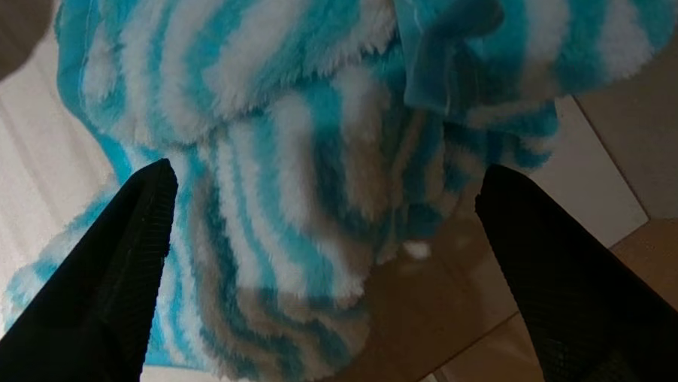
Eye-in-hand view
the surface at 95,50 distance to camera - 11.8 cm
distance from camera to the surface at 43,16 - 19.8 cm
deeper object, the surface at 171,335 vs the surface at 299,160 - the surface at 171,335
the surface at 494,358 or the surface at 22,243 in front - the surface at 22,243
the surface at 440,316 distance from lens - 21.7 cm
